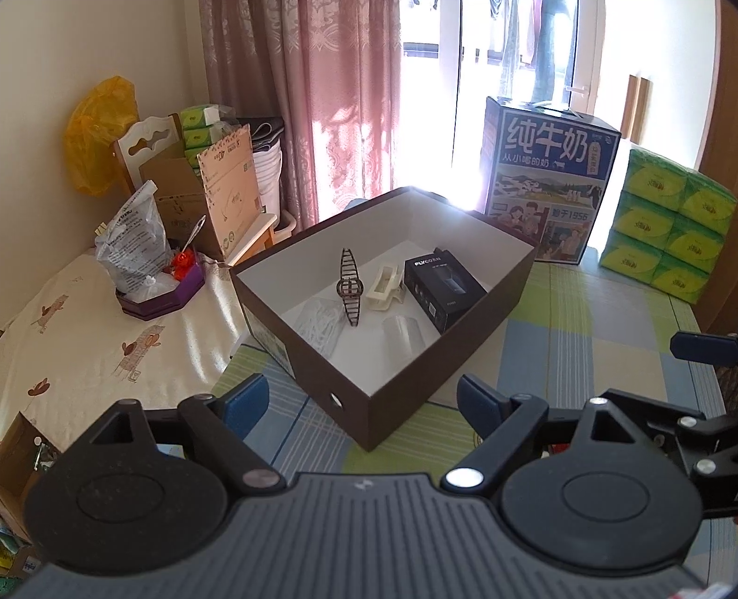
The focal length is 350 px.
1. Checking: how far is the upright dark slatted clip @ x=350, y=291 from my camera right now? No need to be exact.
537 millimetres.
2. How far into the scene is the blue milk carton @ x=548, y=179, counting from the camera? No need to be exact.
503 millimetres.
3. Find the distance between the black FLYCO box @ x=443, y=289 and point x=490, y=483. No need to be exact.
443 millimetres.
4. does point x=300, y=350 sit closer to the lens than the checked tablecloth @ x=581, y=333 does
Yes.
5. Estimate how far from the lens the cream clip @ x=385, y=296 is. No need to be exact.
512 millimetres.
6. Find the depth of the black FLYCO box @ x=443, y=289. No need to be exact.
493 millimetres.
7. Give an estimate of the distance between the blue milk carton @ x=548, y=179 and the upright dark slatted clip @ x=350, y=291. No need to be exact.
381 millimetres.
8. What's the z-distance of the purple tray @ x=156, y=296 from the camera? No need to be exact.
897 millimetres.
